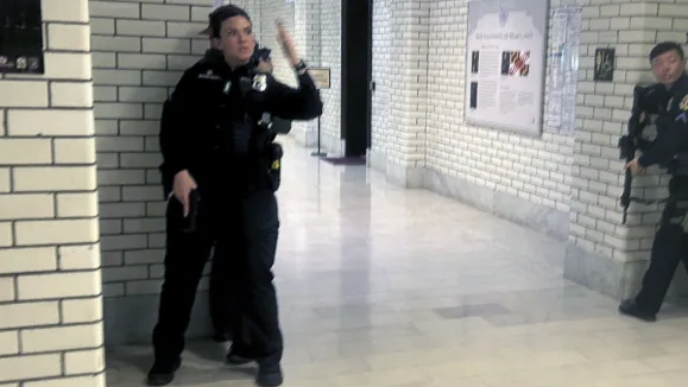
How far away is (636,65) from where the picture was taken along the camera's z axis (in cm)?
519

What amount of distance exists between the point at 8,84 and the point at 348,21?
10214 mm

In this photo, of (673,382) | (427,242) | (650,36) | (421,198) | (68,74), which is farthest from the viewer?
(421,198)

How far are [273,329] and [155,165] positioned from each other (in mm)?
1098

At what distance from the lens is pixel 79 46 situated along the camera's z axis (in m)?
2.62

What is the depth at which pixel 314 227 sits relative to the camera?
7.90m

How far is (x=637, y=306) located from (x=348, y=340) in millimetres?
1802

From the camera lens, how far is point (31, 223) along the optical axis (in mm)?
2641

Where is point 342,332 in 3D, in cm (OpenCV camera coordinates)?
(0, 79, 487)

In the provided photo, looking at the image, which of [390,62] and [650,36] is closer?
[650,36]

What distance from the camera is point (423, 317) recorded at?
5.15 metres

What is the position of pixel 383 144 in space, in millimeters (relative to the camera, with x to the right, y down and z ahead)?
(522, -646, 11247)

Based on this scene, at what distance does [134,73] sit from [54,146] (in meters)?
1.88

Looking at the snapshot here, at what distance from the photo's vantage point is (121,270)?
461 centimetres

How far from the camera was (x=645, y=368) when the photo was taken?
4.23m

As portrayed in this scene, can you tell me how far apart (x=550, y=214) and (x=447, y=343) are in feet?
11.1

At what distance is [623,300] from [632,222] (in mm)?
508

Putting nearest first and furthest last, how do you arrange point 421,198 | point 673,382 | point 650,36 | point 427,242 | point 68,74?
point 68,74 < point 673,382 < point 650,36 < point 427,242 < point 421,198

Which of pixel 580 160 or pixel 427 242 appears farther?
pixel 427 242

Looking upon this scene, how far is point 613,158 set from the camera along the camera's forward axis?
5446 millimetres

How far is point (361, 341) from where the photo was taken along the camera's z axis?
4728mm

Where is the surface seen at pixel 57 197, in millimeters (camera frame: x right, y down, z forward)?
(-842, 14, 2650)

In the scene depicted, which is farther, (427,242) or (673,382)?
(427,242)
